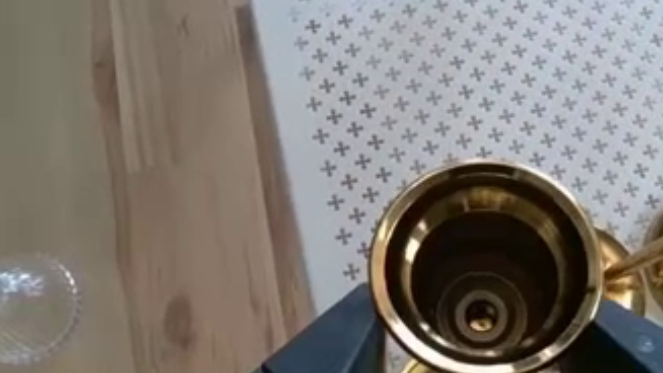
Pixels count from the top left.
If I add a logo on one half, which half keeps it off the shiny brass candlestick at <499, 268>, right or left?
left

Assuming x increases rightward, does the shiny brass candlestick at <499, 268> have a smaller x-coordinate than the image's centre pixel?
no

